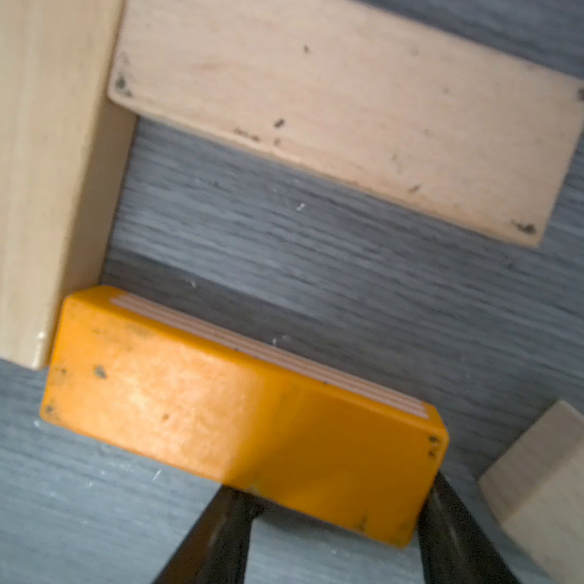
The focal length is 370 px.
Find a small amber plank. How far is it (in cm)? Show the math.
Pixel: (166, 386)
Edge pixels: (54, 345), (432, 481)
Size in pixels = sqrt((432 - 54)^2 + (481 - 345)^2) = 402 px
Real size ≈ 8.5 cm
Depth = focal length * real size / size in pixels = 370 * 8.5 / 402 = 7.8 cm
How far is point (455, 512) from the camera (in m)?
0.076
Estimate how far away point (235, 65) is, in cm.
6.9
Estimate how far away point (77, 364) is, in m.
0.079
